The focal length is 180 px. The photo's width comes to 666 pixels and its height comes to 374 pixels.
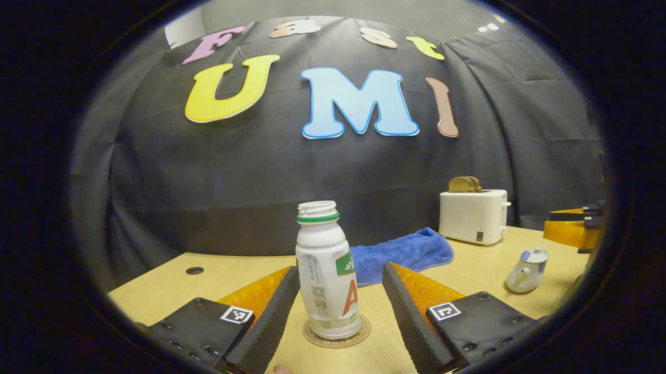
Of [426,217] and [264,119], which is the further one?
[426,217]

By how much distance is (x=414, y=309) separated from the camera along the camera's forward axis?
6.6 cm

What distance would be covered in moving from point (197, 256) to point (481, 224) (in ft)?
3.051

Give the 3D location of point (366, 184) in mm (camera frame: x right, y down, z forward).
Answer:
(100, -8, 542)

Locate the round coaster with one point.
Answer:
[338, 343]

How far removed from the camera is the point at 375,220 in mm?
556

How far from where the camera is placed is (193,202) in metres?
0.447

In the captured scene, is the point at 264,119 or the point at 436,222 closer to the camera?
the point at 264,119

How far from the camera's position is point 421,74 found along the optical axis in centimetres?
58.4

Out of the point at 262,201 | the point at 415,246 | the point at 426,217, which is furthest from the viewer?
the point at 426,217

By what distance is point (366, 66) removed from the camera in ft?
1.745

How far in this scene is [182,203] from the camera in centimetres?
43.7

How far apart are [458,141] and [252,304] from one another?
854mm

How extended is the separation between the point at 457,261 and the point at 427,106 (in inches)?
24.73

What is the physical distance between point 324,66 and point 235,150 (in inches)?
16.99

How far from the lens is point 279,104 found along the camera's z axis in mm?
482

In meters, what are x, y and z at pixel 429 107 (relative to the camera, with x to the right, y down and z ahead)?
(0.378, -0.361, 0.587)

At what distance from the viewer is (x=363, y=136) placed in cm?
53.3
